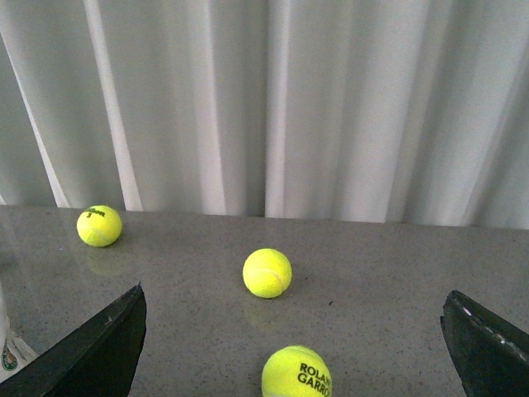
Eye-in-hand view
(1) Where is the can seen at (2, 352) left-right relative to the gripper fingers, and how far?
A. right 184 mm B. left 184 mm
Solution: B. left 184 mm
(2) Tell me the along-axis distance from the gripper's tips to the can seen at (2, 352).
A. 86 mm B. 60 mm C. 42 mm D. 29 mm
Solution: A. 86 mm
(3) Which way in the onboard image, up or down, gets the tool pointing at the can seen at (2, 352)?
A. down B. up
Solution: A. down
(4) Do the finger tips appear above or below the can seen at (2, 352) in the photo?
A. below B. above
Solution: B. above
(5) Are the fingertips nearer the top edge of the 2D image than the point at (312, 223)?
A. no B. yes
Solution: A. no
